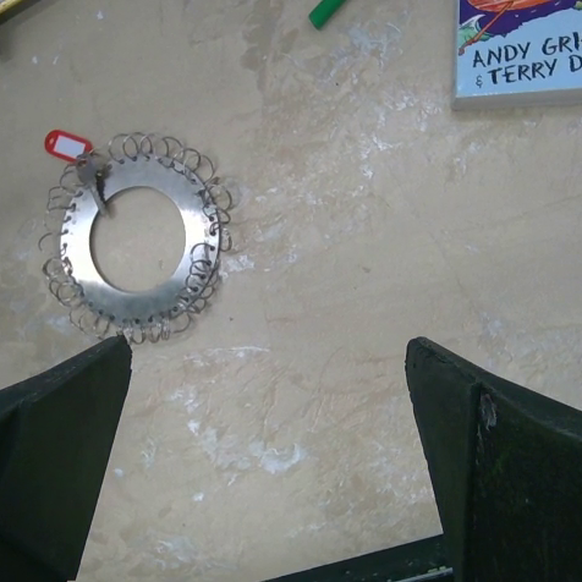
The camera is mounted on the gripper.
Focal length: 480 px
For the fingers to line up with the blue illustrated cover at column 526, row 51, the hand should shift 16.5 cm right.
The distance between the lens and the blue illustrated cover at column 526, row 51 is 30.2 cm.
